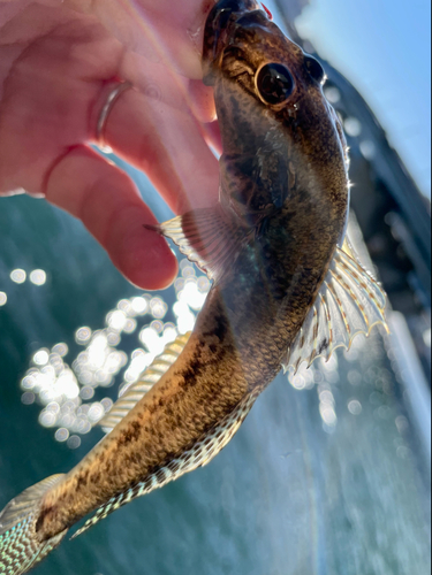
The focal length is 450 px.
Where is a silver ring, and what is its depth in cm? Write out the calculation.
Location: (107, 112)
Opposite edges: (98, 146), (120, 82)
Span in the image = sqrt((120 - 98)^2 + (146 - 82)^2) = 68 px
Actual span: about 1.9 cm
Depth = focal length * actual span / span in the image = 450 * 1.9 / 68 = 12.6 cm
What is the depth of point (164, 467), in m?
0.091
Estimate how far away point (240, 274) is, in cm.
9.8
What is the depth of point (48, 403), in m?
0.153
